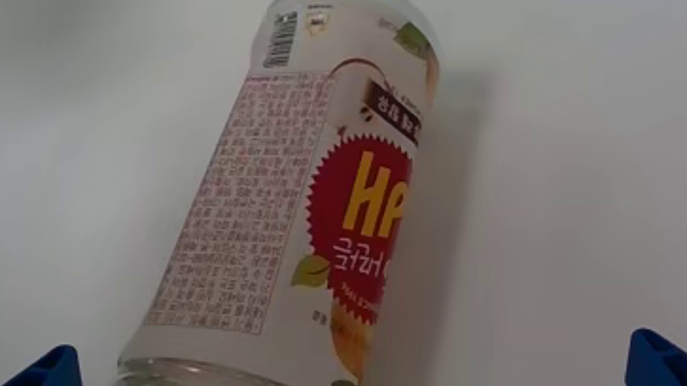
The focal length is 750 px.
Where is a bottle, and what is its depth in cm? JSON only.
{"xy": [245, 381], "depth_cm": 18.0}
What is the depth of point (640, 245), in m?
0.233
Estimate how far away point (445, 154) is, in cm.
28.0
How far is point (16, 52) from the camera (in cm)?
42.3
